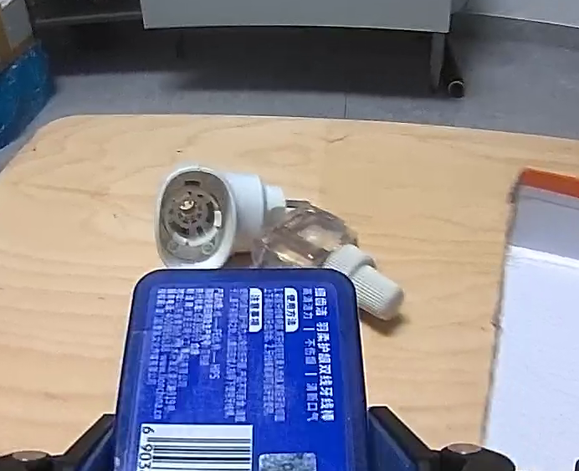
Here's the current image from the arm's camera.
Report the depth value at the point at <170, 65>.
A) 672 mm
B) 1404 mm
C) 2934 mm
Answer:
B
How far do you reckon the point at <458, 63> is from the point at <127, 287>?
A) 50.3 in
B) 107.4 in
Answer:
A
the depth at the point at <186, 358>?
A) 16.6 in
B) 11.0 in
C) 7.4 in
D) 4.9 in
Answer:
D
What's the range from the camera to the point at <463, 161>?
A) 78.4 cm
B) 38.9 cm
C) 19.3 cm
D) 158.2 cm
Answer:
B
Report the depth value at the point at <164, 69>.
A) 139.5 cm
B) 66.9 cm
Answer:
A
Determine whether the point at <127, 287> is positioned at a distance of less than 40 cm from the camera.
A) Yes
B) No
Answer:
A
